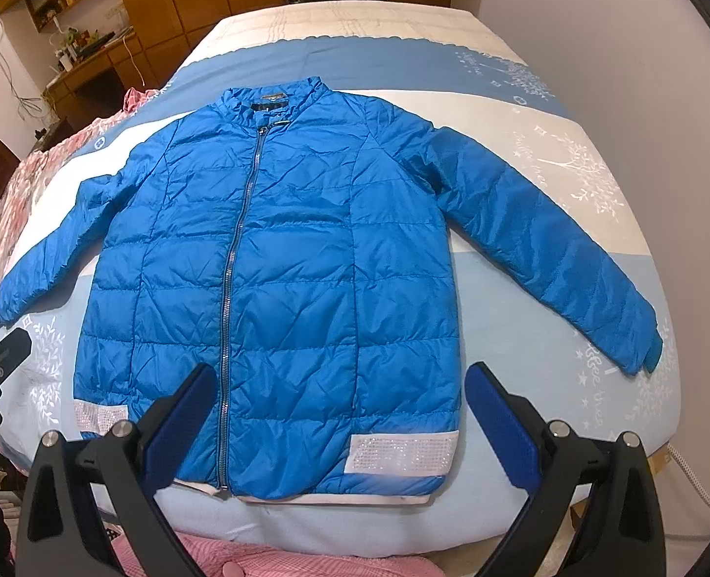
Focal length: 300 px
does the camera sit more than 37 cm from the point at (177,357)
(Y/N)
N.
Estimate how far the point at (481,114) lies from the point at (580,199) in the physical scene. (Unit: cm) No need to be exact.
23 cm.
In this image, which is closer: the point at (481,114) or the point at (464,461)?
The point at (464,461).
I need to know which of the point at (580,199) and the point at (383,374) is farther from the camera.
The point at (580,199).
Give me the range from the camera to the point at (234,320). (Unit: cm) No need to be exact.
28 cm.
